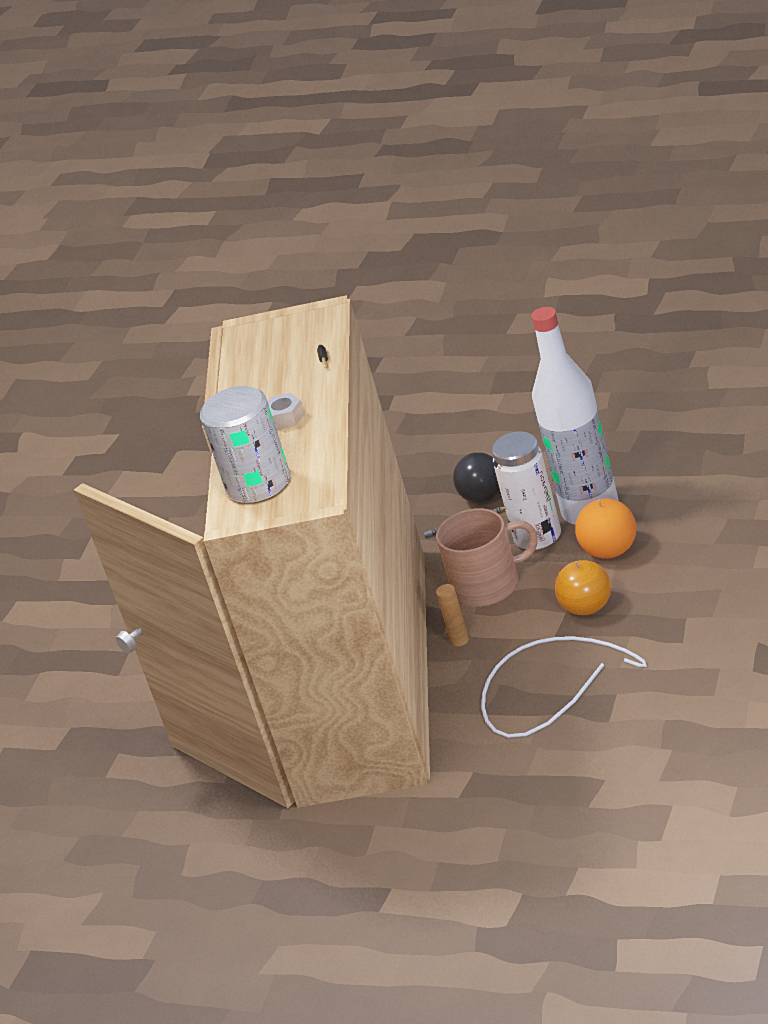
> How far away does the nut @ (286, 410) sit from the point where this was shot?
a) 6.1 feet b) 9.6 feet
b
> how far behind the can @ (245, 444), depth-wise, is the bottle @ (569, 423)?
a) 2.1 feet b) 1.5 feet
b
> Distance of point (298, 21) from camera < 30 feet?
a) Yes b) No
a
> Find the distance between point (449, 539) and the camera.
a) 10.7 feet b) 22.0 feet
a
> In this picture, how far from the camera is point (543, 512)?
a) 5.2 feet b) 10.7 feet
b
> At what distance from the camera does point (687, 387) appear?
a) 7.4 feet b) 11.5 feet c) 4.7 feet d) 18.0 feet
b
> At what distance from the camera does point (330, 453) appear?
a) 9.4 feet b) 2.7 feet c) 5.1 feet d) 1.5 feet
a
> Distance of point (103, 513) from the lens?
a) 18.9 feet b) 9.6 feet c) 13.4 feet d) 26.5 feet
b
